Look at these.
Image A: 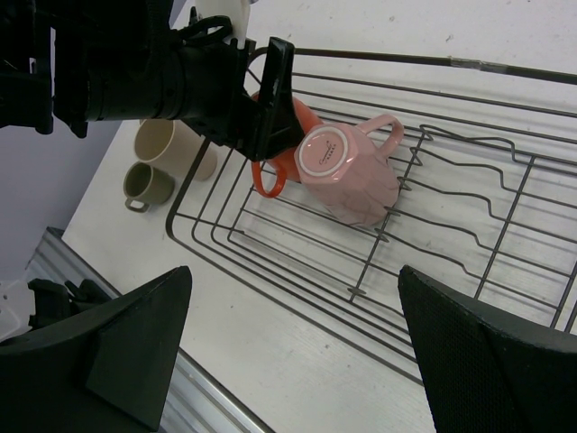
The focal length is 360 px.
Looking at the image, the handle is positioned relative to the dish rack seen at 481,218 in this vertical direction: up.
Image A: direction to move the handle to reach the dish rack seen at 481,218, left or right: right
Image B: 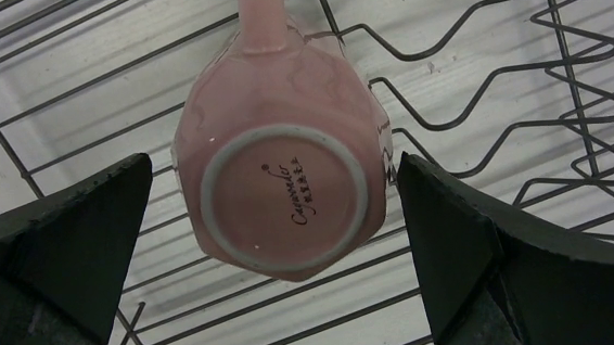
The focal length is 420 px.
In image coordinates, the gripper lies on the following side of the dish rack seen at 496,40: left.
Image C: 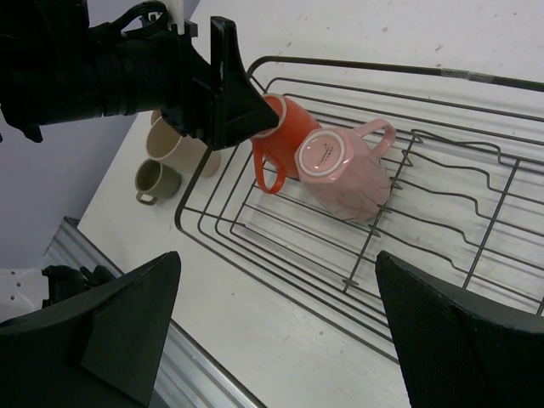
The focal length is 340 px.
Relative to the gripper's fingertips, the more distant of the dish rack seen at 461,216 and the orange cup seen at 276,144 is the dish rack.
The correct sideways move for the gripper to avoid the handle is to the left.
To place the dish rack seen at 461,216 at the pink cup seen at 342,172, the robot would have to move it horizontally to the left in the image.
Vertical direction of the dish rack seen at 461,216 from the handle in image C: down
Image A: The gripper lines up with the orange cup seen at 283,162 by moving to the left.
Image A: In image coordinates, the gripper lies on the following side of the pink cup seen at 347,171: left.
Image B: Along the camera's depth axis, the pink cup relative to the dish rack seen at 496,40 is closer.
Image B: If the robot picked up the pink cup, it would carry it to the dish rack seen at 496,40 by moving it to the right in the frame.
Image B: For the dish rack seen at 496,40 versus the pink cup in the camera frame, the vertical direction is up.
